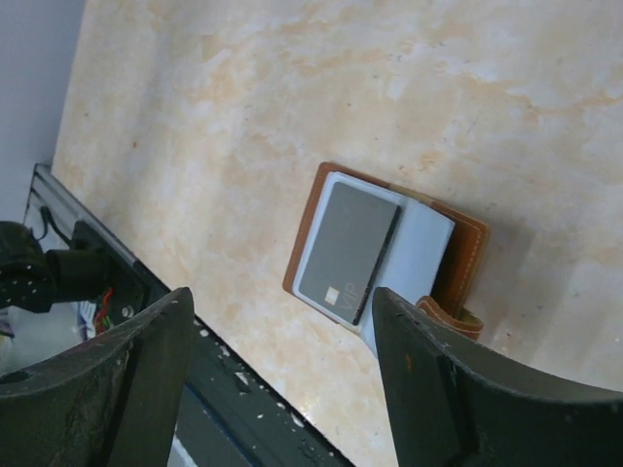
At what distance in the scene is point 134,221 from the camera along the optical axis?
0.485 metres

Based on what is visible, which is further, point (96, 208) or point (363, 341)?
point (96, 208)

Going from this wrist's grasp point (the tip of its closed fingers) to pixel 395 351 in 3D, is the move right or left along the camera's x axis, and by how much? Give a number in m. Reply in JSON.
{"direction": "right", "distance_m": 0.033}

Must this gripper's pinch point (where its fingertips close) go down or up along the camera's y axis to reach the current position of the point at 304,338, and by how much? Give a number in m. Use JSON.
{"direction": "down", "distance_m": 0.059}

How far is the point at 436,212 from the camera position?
23.2 cm

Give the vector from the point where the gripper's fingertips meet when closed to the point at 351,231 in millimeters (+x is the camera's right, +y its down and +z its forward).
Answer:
(37, -23, 137)

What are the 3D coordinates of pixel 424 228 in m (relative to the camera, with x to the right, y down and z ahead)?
(0.063, -0.003, 0.238)

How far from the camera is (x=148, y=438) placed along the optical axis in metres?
0.097

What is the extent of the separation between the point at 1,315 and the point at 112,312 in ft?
1.343

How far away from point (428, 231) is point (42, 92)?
674mm

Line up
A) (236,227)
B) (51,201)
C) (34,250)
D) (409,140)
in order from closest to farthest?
(409,140)
(236,227)
(34,250)
(51,201)

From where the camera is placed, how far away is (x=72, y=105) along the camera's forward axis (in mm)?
603

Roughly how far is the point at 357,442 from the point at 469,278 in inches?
6.04

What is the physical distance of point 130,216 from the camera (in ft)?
1.604

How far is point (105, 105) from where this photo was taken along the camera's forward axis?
539 millimetres

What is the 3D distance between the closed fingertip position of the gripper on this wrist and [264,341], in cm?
21.4

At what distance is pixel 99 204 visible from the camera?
1.768 feet

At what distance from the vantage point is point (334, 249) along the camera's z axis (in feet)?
0.963

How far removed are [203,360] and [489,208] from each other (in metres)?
0.285

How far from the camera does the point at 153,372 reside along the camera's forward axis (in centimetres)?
10.1

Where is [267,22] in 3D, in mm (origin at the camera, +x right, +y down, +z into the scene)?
(-38, -181, 359)

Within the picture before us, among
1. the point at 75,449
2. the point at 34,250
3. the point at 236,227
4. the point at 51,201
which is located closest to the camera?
the point at 75,449

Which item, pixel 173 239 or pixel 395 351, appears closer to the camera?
pixel 395 351

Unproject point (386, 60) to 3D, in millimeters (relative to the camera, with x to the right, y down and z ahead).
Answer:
(51, -117, 287)

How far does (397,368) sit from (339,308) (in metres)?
0.175

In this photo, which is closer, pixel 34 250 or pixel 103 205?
pixel 34 250

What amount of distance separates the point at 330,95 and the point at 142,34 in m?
0.304
